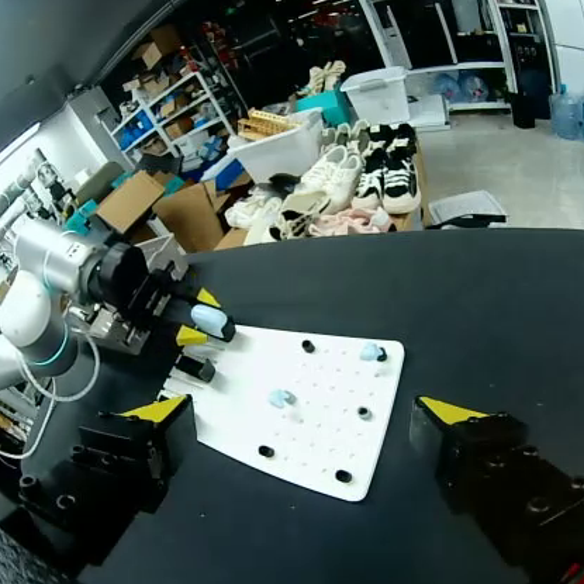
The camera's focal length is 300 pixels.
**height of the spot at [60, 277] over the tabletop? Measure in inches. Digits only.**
7.8

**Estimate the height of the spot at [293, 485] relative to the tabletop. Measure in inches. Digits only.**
0.0

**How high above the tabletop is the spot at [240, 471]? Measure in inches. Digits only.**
0.0

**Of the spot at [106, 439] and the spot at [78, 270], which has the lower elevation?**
spot at [78, 270]

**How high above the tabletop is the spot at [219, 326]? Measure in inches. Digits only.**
1.9

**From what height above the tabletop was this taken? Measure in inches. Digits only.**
10.5

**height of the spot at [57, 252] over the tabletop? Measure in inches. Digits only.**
8.8

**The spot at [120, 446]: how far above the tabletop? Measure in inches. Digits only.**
8.7

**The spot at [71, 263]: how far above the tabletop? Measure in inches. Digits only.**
7.9

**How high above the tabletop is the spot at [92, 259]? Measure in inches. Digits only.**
7.2

